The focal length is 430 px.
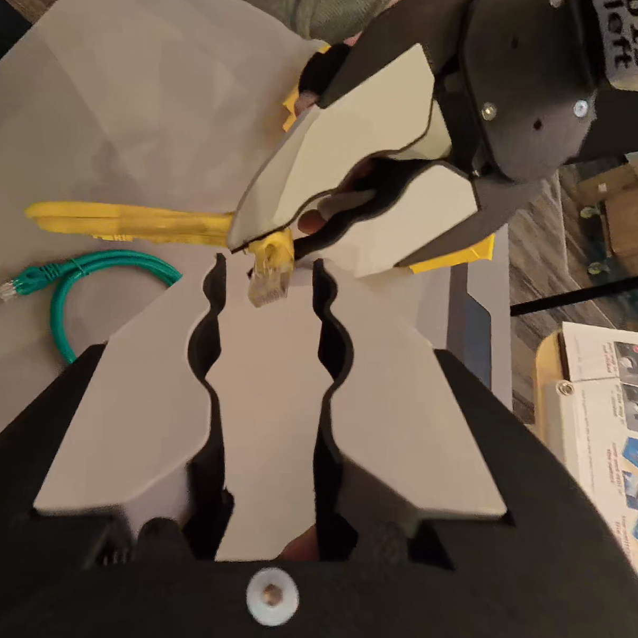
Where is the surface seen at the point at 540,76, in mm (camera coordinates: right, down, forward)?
(78, -89, 163)

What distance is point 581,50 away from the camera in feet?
0.545

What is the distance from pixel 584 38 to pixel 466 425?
162 millimetres

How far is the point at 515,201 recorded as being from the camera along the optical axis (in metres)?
0.182

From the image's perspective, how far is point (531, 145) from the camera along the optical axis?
17.1 centimetres

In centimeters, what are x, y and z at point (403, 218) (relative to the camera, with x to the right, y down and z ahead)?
(2.9, -3.8, 16.4)

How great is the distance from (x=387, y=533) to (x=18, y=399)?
0.274 meters

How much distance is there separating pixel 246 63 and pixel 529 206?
3.121 m

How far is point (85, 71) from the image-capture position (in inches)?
12.87

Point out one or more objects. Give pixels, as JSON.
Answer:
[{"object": "green ethernet cord", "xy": [92, 269]}]

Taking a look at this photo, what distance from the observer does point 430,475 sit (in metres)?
0.071

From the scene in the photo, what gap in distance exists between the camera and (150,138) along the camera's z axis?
0.358 metres

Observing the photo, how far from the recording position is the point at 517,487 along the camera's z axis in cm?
7.1

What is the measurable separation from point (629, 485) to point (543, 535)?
373 millimetres

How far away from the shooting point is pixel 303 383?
0.421 m
